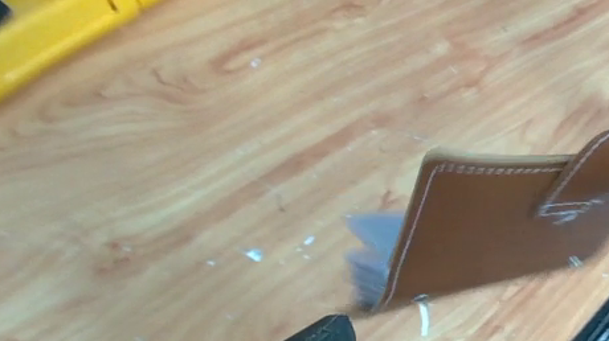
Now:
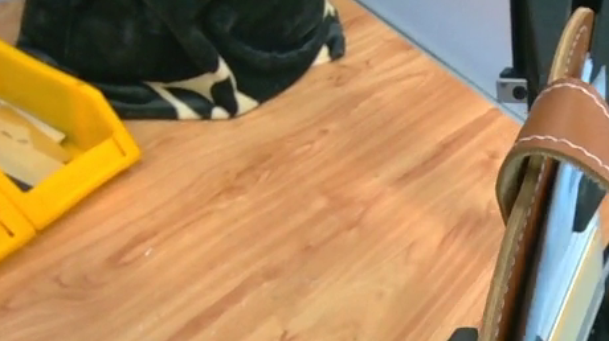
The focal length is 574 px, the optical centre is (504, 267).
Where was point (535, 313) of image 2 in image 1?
moved
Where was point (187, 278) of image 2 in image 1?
[293, 105]
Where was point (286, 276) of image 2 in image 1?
[397, 128]
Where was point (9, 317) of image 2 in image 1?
[103, 107]
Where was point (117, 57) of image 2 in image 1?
out of view
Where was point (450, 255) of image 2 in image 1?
[565, 144]
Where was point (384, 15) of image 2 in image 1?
out of view
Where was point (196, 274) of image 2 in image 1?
[303, 102]
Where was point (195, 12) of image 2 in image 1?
out of view
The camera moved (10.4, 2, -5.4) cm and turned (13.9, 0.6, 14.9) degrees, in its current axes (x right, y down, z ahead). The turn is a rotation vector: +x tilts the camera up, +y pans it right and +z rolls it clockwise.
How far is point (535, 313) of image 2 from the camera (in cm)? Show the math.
Match in image 1: it moved, so can't triangulate
Depth ≈ 11.7 cm
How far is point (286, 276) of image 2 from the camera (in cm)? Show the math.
Match in image 1: (397, 128)
Lens distortion: small
Corrected for the turn = (397, 128) rotated by (-13.9, -0.6, -14.9) degrees = (380, 300)
Shift in x = 380 − 286 = 94 px
Pixels from centre = 380 − 504 = -124 px
Depth = (focal length × move right − pixels from centre × move ahead) ÷ shift = (574 × 10.4 − (-124) × (-5.4)) ÷ 94 = (5969.6 − 669.6) ÷ 94 = 5300 ÷ 94 = 56.4 cm
